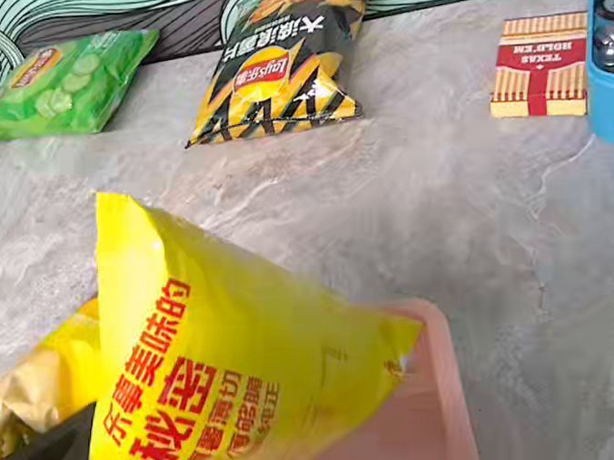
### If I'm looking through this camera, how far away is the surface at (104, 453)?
16.7cm

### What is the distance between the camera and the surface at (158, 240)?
16.8cm

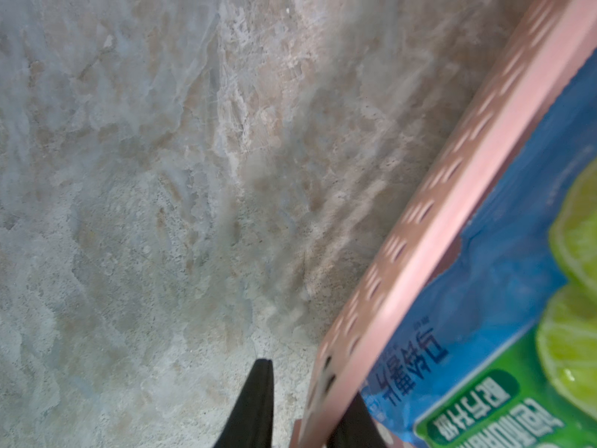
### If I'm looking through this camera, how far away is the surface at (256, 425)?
6.4cm

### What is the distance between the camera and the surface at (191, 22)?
14.5cm

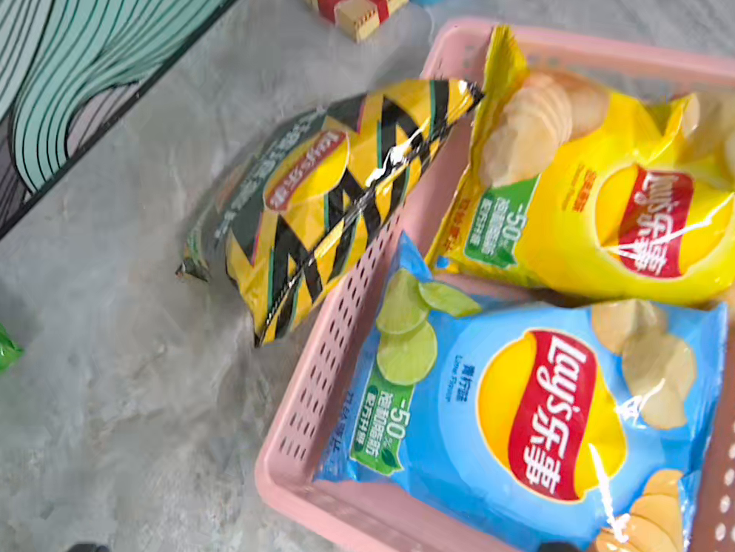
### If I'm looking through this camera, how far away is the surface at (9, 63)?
42.4cm

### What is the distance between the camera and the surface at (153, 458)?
36.5cm

